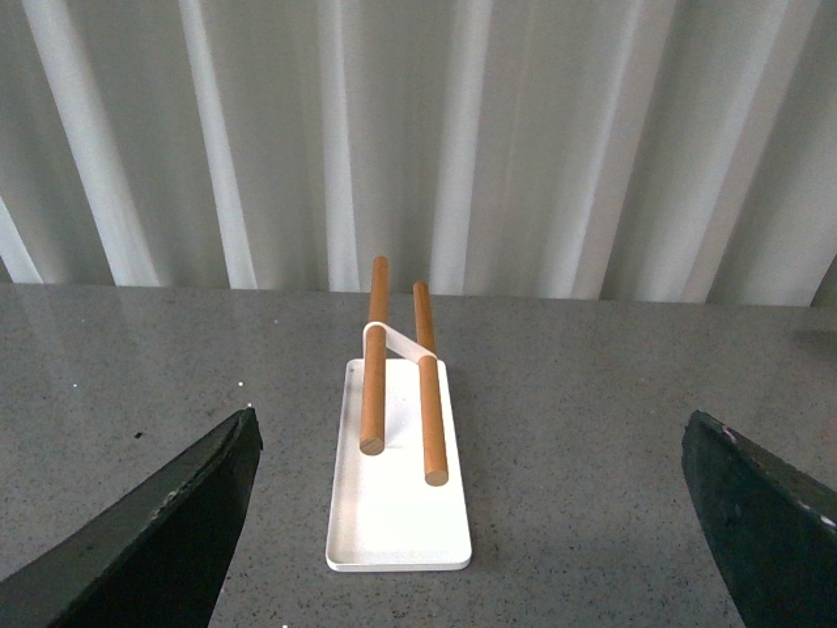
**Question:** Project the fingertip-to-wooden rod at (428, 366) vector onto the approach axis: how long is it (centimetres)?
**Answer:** 25.8

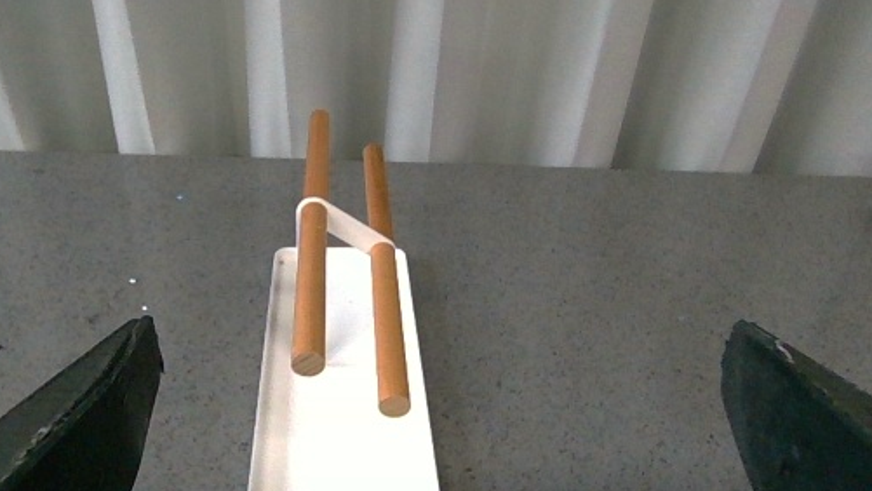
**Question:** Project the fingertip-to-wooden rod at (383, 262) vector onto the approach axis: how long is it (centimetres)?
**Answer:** 25.6

